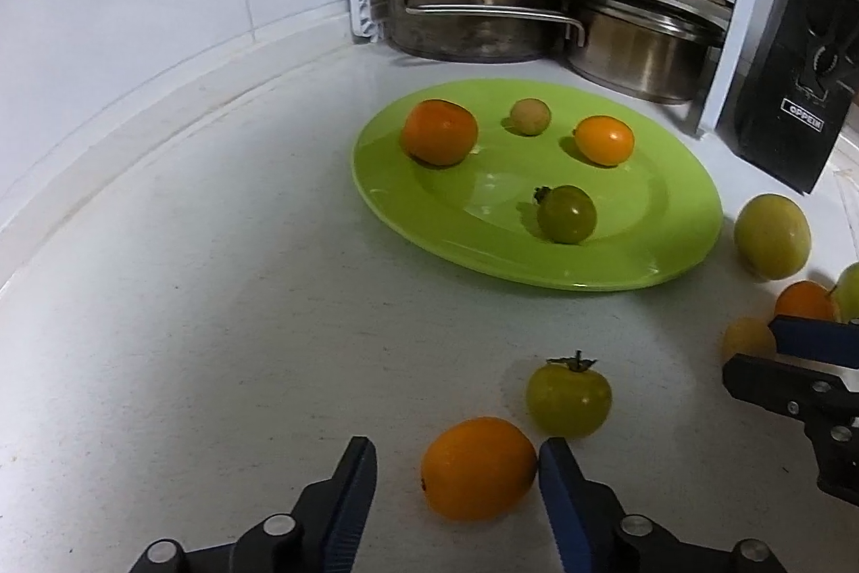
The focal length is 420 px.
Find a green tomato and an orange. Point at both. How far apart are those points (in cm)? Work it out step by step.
Green tomato: pixel (568, 399), depth ≈ 13.0 cm
Orange: pixel (478, 469), depth ≈ 11.5 cm
Offset across the image ≈ 3.5 cm
Depth offset = 13.0 − 11.5 = 1.5 cm
Total distance = √(offset across the image² + depth offset²) = √(3.5² + 1.5²) = 3.8 cm
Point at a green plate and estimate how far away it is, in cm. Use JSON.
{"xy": [470, 212], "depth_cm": 20.5}
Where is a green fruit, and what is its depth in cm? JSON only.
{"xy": [771, 234], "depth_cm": 16.9}
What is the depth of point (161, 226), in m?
0.213
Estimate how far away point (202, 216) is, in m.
0.216
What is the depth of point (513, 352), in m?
0.167
